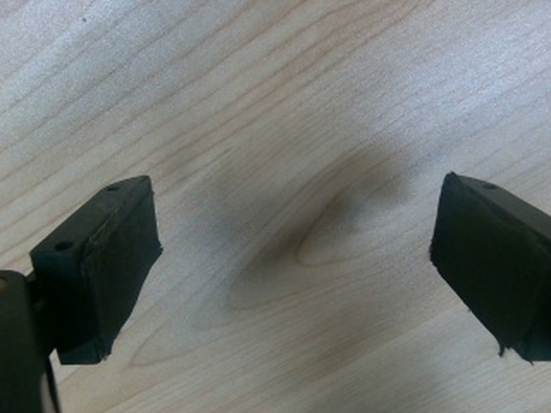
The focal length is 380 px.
point 224,86 vs point 126,241 nearer ... point 126,241
point 37,40-point 446,334 closer to camera ... point 37,40
point 216,23 range from camera ... 11 cm
measured depth of point 538,379 ... 15 cm
spatial distance point 37,40 to point 446,334 ... 17 cm
